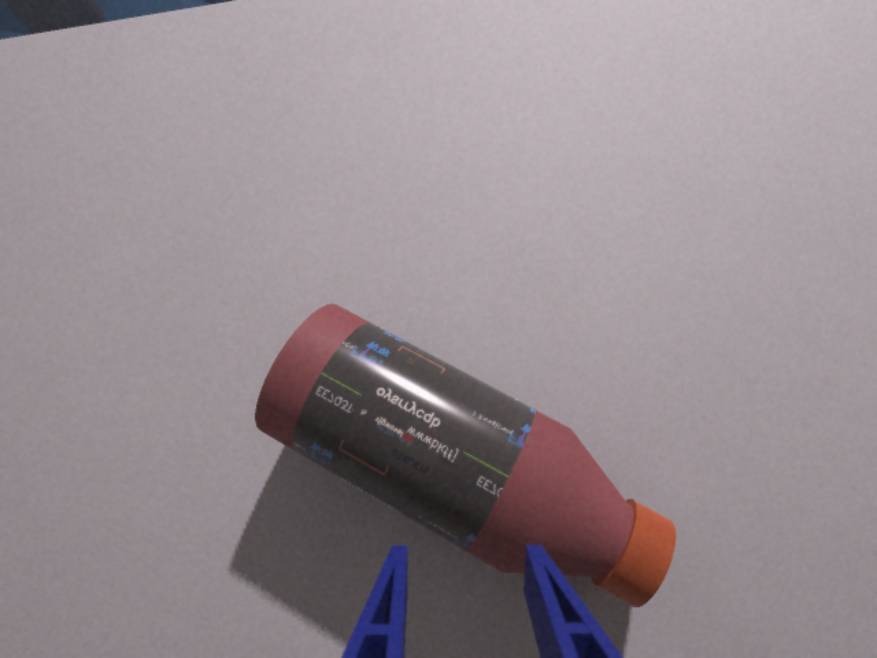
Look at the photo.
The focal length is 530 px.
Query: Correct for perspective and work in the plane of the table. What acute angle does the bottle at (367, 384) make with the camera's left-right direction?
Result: 29°
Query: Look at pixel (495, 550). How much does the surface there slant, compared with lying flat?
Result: 51°
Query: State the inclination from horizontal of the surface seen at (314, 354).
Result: 11°
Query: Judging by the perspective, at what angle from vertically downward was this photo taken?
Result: 15°
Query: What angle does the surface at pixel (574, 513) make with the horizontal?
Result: 26°
